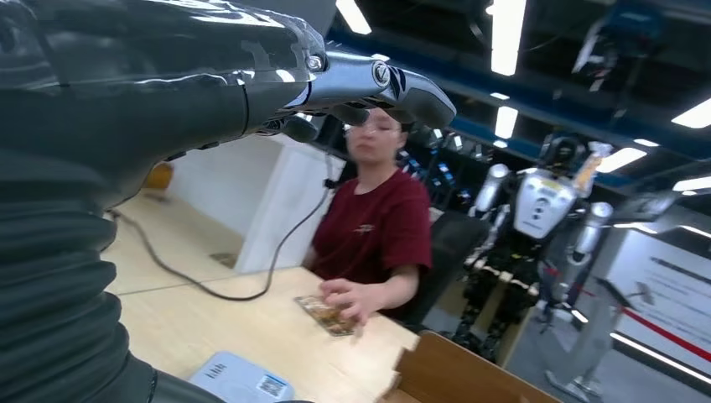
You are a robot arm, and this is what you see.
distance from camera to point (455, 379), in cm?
30.4 centimetres

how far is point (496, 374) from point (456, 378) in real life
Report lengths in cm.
3.3 centimetres

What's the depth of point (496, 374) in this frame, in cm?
29.3 centimetres

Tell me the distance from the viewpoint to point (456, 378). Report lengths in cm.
30.3 centimetres

